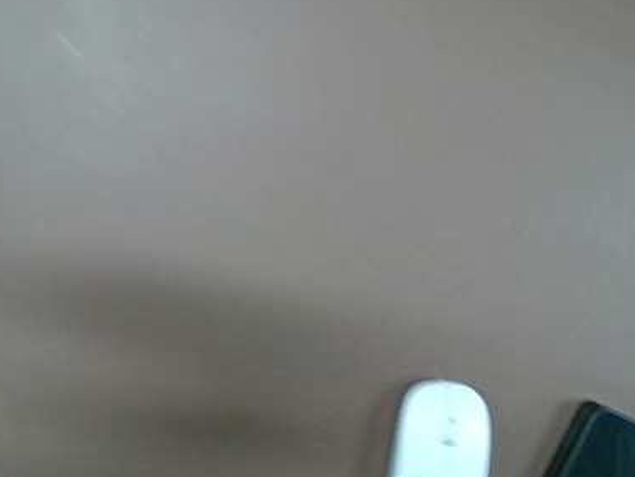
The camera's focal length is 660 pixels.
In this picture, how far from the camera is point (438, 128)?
40 centimeters.
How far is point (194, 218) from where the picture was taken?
37 centimeters.
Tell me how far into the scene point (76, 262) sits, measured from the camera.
36 centimeters.
